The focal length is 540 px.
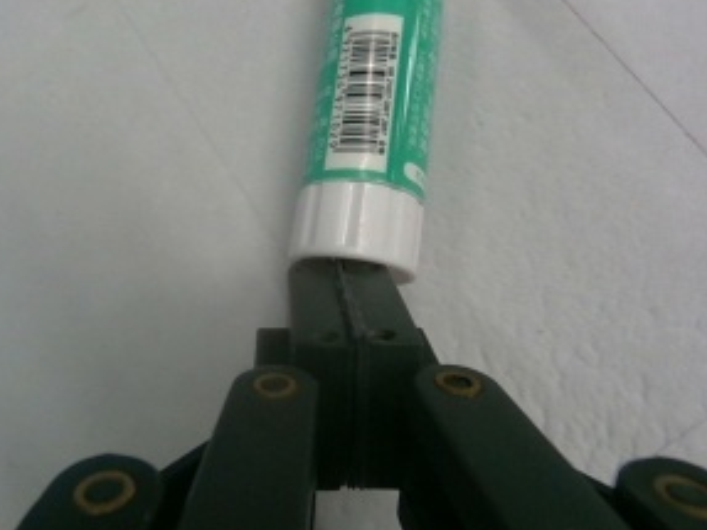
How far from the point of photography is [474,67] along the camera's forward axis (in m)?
0.134

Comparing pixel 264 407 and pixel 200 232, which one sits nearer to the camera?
pixel 264 407

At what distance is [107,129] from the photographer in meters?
0.124

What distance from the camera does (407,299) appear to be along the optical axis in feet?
0.396

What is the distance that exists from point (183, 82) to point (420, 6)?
0.058m

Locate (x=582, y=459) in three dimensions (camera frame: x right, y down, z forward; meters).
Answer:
(0.046, 0.040, 0.116)

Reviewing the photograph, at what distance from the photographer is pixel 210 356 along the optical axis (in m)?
0.115

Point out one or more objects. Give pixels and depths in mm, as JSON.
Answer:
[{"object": "green glue stick", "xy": [373, 97], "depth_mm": 114}]

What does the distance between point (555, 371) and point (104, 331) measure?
0.099 m

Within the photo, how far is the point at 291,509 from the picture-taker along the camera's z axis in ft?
0.163

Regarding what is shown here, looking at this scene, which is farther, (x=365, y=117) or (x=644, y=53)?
(x=644, y=53)

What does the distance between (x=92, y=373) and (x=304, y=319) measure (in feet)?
0.204

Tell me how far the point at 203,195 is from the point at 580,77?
94 mm

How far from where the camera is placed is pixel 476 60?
0.440ft

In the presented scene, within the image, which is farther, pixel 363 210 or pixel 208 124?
pixel 208 124

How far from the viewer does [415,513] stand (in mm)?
74

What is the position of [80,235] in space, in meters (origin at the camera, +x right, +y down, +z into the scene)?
(-0.064, -0.007, 0.118)

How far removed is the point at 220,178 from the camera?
123 millimetres
